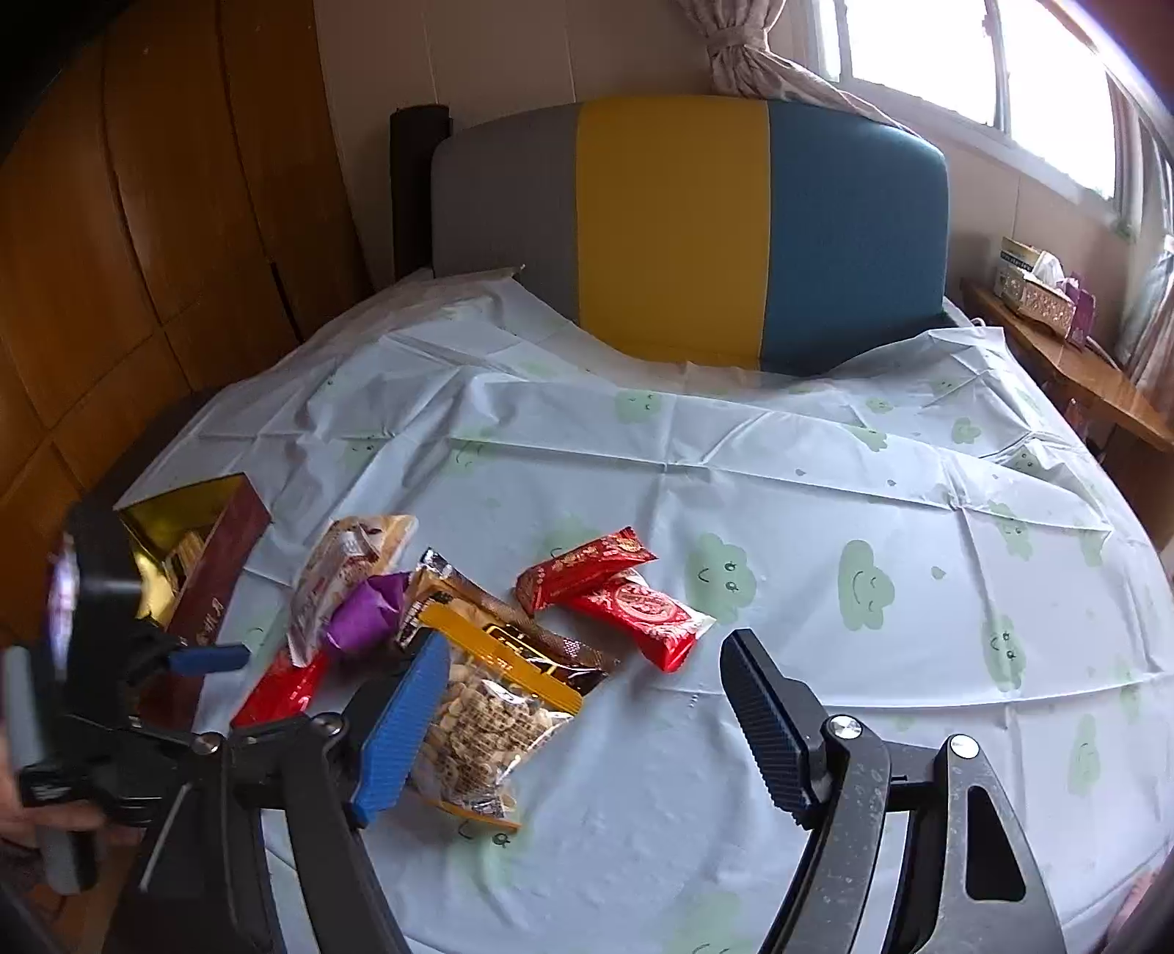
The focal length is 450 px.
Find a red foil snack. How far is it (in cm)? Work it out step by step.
Location: (572, 574)
Edge pixels: (516, 598), (641, 544)
Apparent size = √((641 − 516)² + (598 − 544)²) = 136 px
Physical size ≈ 8.0 cm
Distance = focal length × physical size ÷ apparent size = 450 × 8.0 ÷ 136 = 26.5 cm
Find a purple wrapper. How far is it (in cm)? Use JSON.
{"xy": [365, 621], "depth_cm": 20.9}
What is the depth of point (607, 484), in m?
0.324
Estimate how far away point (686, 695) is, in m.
0.216
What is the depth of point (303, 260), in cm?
100.3
